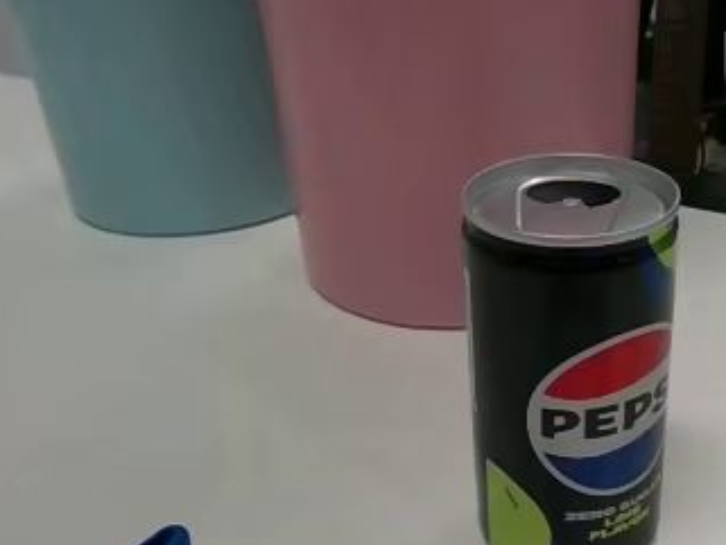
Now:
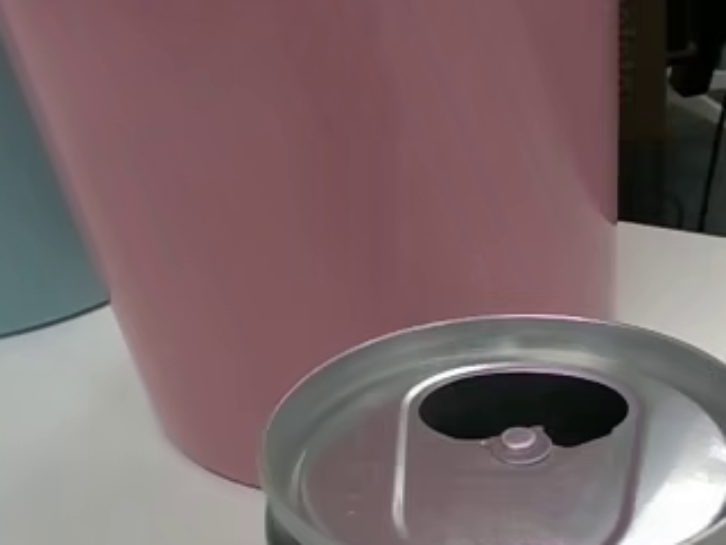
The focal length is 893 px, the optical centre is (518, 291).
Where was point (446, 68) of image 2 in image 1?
[534, 56]
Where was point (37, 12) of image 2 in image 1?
[310, 7]
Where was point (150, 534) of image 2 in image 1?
[315, 341]
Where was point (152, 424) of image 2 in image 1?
[311, 287]
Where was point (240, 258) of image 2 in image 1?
[402, 160]
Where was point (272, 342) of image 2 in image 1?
[411, 216]
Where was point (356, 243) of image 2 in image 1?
[471, 155]
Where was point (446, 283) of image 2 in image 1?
hidden
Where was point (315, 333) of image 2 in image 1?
[439, 212]
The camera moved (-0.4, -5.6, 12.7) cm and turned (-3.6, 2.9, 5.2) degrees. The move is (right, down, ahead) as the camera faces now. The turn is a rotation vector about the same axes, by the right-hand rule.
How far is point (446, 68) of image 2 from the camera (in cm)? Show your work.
Same point in image 1: (534, 56)
Lens distortion: small
With the camera's turn undone = (534, 56) rotated by (3.6, -2.9, -5.2) degrees = (464, -4)
Disparity in y = -4 - 68 = -72 px
Pixels from centre = -4 - 291 = -295 px
Depth = (focal length · move down - pixels from centre · move ahead) / disparity = (893 · (-5.6) - (-295) · 12.7) / (-72) = (-5000.8 - (-3746.5)) / (-72) = -1254.3 / (-72) = 17.4 cm
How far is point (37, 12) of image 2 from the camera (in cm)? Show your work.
Same point in image 1: (310, 7)
Lens distortion: too large to triangulate
Depth by eye ≈ 17.0 cm
